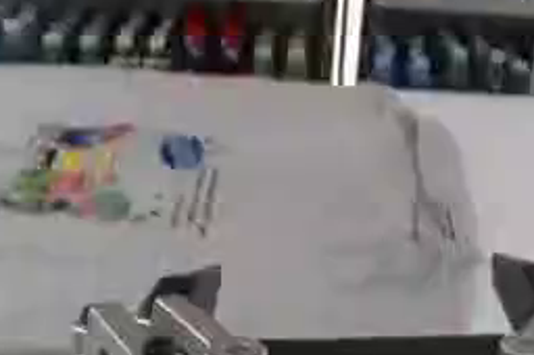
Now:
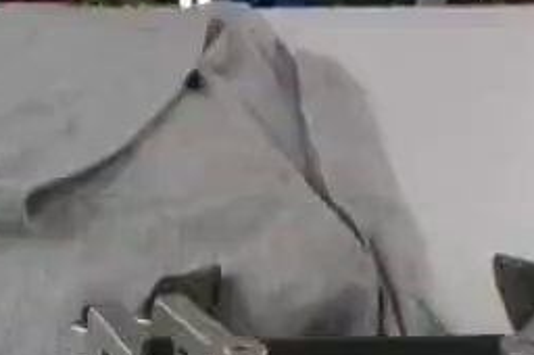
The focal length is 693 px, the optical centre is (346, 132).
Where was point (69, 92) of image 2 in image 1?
[283, 132]
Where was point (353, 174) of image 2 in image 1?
[443, 188]
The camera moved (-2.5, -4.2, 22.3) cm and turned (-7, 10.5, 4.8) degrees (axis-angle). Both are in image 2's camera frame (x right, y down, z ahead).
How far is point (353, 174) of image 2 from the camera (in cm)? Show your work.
Match in image 1: (443, 188)
Lens distortion: small
Corrected for the turn = (443, 188) rotated by (7, -10.5, -4.8) degrees = (316, 100)
Parallax in y = 100 − 174 = -74 px
Pixels from centre = 100 − 132 = -32 px
Depth = (focal length × move down − pixels from centre × move ahead) ÷ parallax = (693 × (-4.2) − (-32) × 22.3) ÷ (-74) = (-2910.6 − (-713.6)) ÷ (-74) = -2197 ÷ (-74) = 29.7 cm
